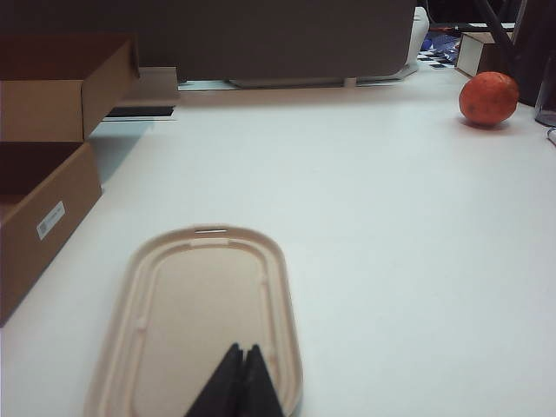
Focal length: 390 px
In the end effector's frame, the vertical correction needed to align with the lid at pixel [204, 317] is 13.4 cm down.
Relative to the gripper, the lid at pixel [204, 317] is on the left.
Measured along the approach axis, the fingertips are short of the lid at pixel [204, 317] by 13.7 cm.
